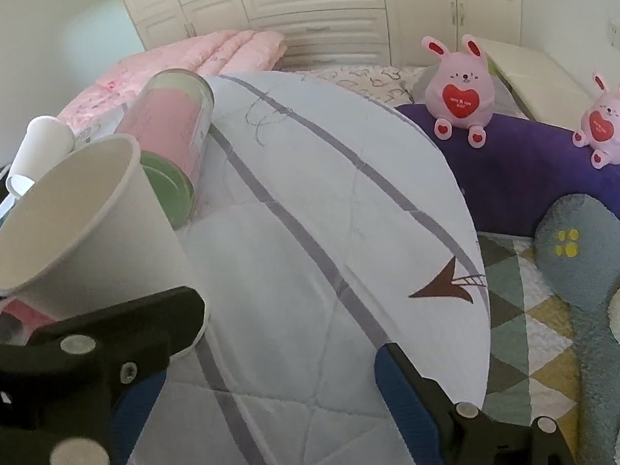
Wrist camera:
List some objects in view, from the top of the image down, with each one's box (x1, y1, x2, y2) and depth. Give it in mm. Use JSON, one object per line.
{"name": "white cabinet", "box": [136, 6, 190, 50], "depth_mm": 1576}
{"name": "pink quilt", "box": [58, 30, 286, 133], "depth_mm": 1044}
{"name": "pink bunny toy", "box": [422, 34, 495, 148], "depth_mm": 338}
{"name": "white paper cup", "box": [6, 116, 75, 199], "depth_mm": 273}

